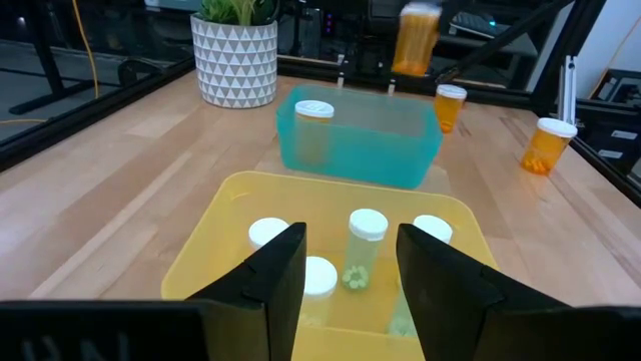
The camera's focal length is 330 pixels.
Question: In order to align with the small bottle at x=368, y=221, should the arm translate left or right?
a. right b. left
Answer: a. right

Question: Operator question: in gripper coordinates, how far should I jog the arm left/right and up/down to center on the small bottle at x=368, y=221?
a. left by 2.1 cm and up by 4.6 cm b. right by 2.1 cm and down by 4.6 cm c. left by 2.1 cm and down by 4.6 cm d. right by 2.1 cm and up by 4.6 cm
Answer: b. right by 2.1 cm and down by 4.6 cm

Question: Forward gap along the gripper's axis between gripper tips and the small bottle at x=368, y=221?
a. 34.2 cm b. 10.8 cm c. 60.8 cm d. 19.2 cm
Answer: b. 10.8 cm

